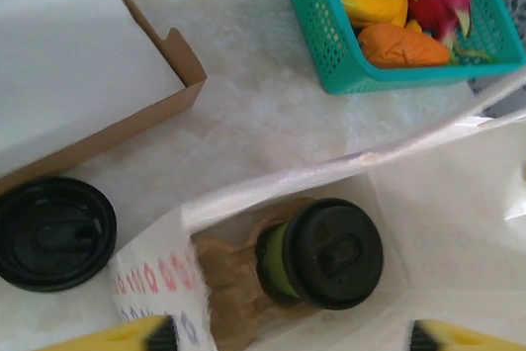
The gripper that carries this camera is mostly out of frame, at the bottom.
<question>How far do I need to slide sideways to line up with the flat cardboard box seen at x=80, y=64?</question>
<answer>Left 197 mm</answer>
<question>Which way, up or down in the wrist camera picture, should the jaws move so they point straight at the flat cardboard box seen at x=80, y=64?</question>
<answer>Up</answer>
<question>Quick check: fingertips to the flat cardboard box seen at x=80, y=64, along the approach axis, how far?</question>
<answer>Roughly 303 mm</answer>
